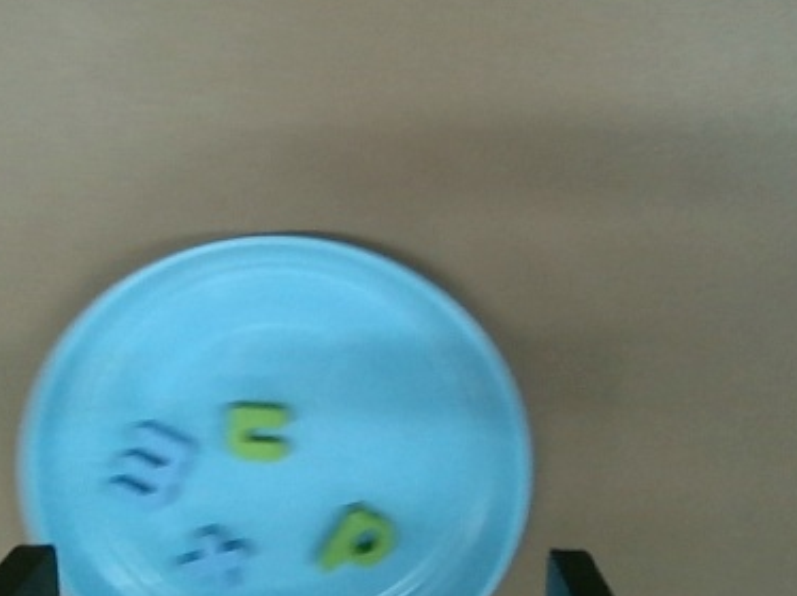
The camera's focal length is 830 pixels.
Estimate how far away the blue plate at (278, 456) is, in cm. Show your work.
Actual size ≈ 19.9 cm
Opposite edges: (20, 468), (529, 468)
Apparent size = 529 - 20 = 509 px
Depth = focal length * actual size / apparent size = 830 * 19.9 / 509 = 32.4 cm
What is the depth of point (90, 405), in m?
0.334
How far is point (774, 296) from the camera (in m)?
0.347
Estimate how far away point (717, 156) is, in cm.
33.3
